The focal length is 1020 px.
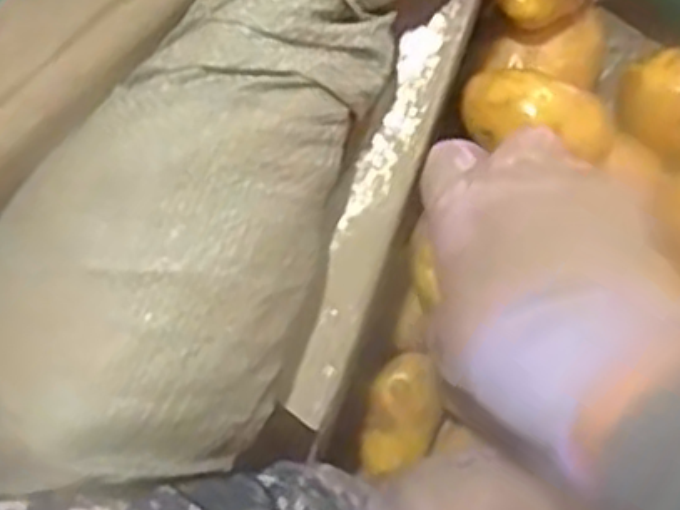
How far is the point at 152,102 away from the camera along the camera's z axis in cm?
33.0

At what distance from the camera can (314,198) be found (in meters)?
0.346

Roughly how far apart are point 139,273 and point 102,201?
0.026 m

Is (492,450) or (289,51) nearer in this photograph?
(289,51)

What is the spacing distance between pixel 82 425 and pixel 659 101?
283 mm

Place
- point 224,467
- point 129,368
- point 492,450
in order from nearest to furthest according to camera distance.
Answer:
1. point 129,368
2. point 224,467
3. point 492,450

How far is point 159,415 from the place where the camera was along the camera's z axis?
32.6 cm

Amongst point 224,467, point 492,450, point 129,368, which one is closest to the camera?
point 129,368

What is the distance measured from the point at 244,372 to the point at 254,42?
0.361ft

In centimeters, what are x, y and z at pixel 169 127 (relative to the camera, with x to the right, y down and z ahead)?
(-5.5, -4.1, 32.4)

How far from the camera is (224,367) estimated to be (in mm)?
333

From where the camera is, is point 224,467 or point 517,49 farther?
point 517,49

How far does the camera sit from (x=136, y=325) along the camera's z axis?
0.321 metres

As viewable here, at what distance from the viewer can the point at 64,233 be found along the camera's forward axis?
32.2 centimetres

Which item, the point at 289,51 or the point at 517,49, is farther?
the point at 517,49

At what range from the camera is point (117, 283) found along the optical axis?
1.050 ft

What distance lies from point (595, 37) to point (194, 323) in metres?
0.244

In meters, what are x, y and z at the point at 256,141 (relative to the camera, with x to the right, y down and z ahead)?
(-0.027, -0.037, 0.329)

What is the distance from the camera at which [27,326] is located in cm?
32.1

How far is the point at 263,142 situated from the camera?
1.084ft

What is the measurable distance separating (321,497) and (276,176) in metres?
0.128

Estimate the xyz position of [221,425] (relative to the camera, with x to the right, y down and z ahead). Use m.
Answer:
(-0.040, 0.057, 0.343)

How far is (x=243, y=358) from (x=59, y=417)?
0.202 feet
